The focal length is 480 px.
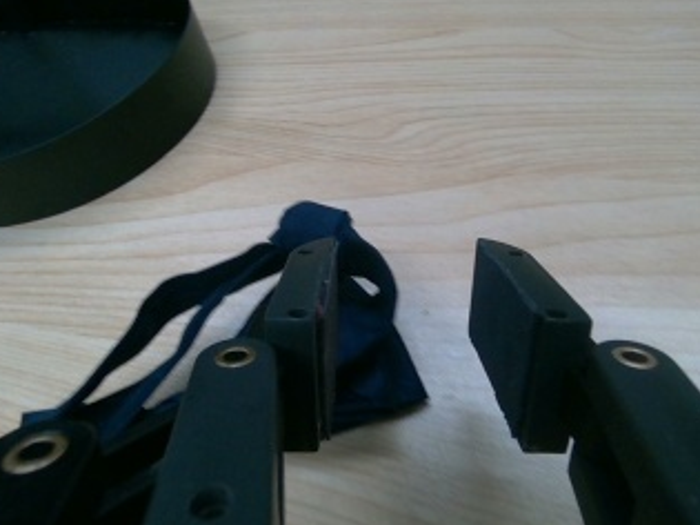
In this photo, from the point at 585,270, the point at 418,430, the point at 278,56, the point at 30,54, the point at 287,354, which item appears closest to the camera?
the point at 287,354

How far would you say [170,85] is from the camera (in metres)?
0.195

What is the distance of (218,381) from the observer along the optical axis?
0.066 meters

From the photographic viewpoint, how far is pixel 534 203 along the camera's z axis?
162 mm

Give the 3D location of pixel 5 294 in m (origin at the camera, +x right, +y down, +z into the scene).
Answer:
(-0.122, 0.011, 0.174)

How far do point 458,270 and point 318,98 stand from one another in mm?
109

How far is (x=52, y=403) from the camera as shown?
0.475 ft

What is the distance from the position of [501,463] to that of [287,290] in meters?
0.073

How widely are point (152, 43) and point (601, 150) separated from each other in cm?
23.1

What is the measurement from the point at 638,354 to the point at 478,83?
0.164 m

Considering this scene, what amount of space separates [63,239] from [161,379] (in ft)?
0.289

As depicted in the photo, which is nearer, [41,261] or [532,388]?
[532,388]

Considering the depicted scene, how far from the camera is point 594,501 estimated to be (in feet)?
0.211

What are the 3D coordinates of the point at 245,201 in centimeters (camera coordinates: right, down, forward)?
(-3.9, -2.3, 18.3)

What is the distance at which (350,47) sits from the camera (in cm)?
23.4

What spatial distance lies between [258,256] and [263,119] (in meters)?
0.078

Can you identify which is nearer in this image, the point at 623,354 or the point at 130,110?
the point at 623,354

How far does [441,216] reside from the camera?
16.4cm

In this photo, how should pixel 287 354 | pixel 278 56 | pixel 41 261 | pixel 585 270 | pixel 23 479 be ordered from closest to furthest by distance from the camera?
pixel 23 479 → pixel 287 354 → pixel 585 270 → pixel 41 261 → pixel 278 56

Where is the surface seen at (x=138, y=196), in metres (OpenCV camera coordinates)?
(-0.083, -0.026, 0.193)

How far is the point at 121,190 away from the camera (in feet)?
0.648

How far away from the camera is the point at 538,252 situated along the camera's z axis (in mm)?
150

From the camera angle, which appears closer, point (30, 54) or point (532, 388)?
point (532, 388)
